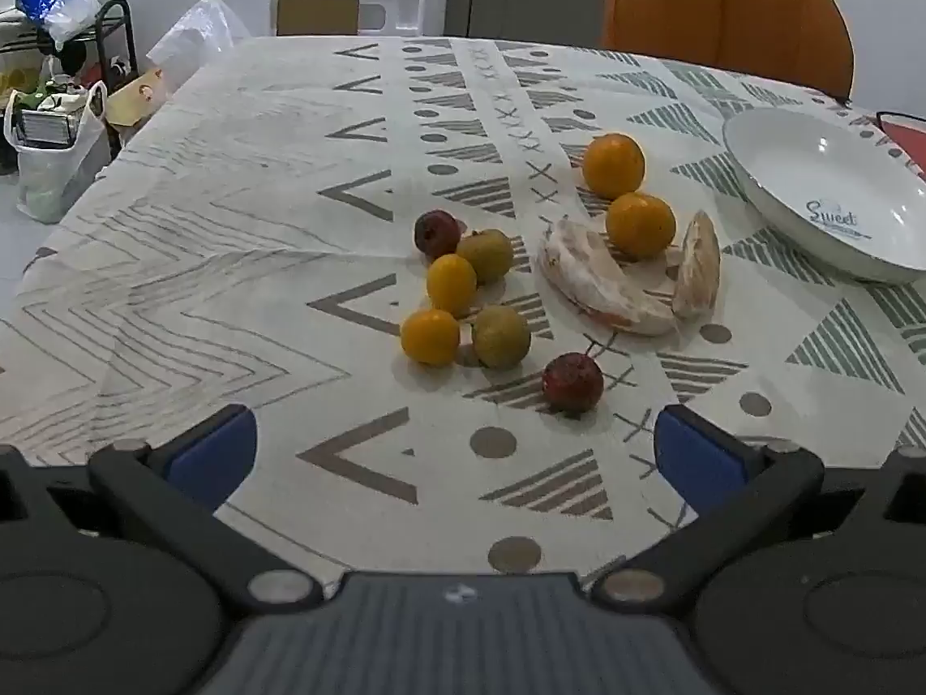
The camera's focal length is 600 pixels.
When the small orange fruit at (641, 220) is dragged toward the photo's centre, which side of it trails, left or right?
Right
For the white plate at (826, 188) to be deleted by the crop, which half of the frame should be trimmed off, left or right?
Right
